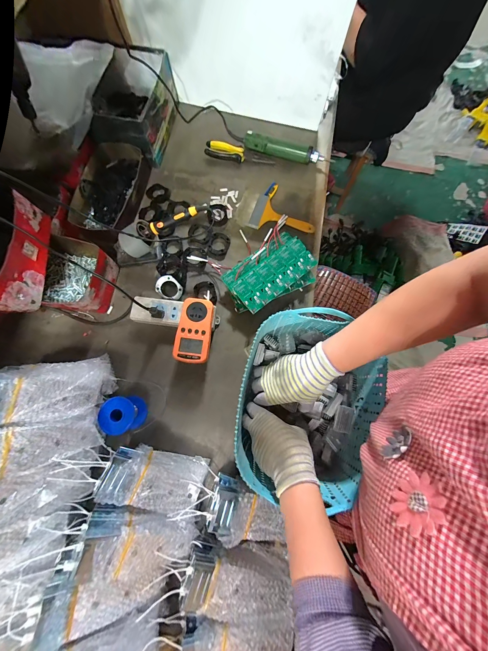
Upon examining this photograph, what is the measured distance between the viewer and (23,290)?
419 mm

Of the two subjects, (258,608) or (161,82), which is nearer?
(258,608)

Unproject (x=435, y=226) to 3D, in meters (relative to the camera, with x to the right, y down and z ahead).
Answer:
(1.063, -0.549, 1.310)

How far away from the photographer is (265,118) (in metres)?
0.668

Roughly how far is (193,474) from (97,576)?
164 millimetres

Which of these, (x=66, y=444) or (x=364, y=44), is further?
(x=364, y=44)

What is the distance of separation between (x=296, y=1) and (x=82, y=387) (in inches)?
32.00

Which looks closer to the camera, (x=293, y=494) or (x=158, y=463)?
(x=293, y=494)

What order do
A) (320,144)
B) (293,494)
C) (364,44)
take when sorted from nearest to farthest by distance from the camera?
(293,494) < (320,144) < (364,44)

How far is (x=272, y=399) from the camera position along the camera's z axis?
39.3cm

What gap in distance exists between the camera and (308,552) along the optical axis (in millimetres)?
247

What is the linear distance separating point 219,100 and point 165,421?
836 millimetres

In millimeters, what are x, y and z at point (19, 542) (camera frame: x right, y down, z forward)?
(-309, 299, 325)

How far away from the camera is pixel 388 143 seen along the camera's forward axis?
3.607 feet

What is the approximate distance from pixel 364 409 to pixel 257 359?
206mm

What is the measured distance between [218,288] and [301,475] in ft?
1.333

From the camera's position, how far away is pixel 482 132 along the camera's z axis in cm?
160.4

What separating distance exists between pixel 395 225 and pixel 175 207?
1.293 metres

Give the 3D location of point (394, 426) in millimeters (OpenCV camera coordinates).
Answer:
(150, 101, 234)

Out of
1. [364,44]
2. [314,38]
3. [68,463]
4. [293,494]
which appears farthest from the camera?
[364,44]

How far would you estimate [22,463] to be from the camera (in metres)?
0.325

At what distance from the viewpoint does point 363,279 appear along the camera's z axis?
1194 mm

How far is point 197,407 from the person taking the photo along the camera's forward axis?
0.500m
